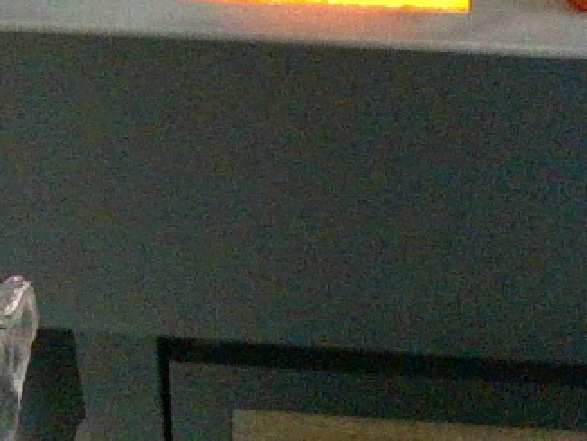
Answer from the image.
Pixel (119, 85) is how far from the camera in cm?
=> The camera is 15.4 cm from pixel (119, 85).
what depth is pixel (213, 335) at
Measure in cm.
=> The depth is 19.5 cm.
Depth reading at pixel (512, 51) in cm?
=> I'd say 14.9 cm.
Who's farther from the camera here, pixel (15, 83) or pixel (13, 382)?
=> It's pixel (15, 83).
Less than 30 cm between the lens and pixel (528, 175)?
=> Yep
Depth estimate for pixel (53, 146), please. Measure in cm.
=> Maybe 16.3 cm.
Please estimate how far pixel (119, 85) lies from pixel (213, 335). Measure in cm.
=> Around 7.5 cm, point to point.
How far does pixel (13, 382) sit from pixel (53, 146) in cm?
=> Close to 8.1 cm.
